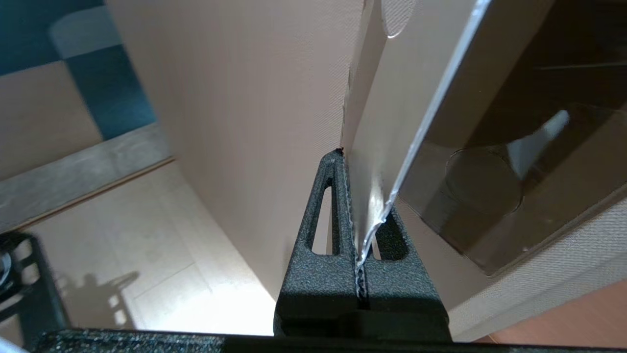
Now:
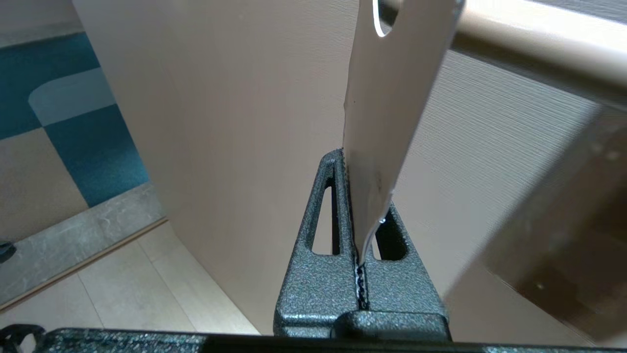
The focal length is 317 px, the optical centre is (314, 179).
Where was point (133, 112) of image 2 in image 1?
[133, 42]
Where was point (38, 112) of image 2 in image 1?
[60, 44]
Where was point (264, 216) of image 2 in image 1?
[240, 152]
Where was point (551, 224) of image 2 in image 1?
[447, 144]
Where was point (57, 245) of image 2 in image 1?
[73, 173]
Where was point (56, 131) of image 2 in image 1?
[76, 64]
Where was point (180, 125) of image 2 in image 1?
[168, 54]
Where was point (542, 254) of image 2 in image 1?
[441, 179]
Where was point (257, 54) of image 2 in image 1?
out of view
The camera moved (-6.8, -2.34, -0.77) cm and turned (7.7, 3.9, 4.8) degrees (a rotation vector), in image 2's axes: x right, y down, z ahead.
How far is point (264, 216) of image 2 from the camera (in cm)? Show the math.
In image 1: (240, 152)
Lens distortion: small
Corrected for the turn = (240, 152) rotated by (-7.7, -3.9, -4.8) degrees = (217, 202)
Disparity in x = 217 - 264 = -47 px
Pixels from centre = 217 - 314 = -97 px
Depth = (focal length · move right - pixels from centre · move ahead) / disparity = (317 · (-6.8) - (-97) · (-0.77)) / (-47) = (-2155.6 - 74.69) / (-47) = -2230.29 / (-47) = 47.5 cm
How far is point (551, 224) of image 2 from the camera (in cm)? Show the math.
In image 1: (447, 144)
Lens distortion: small
Corrected for the turn = (447, 144) rotated by (-7.7, -3.9, -4.8) degrees = (420, 177)
Disparity in x = 420 - 551 = -131 px
Pixels from centre = 420 - 314 = 106 px
Depth = (focal length · move right - pixels from centre · move ahead) / disparity = (317 · (-6.8) - 106 · (-0.77)) / (-131) = (-2155.6 - (-81.62)) / (-131) = -2073.98 / (-131) = 15.8 cm
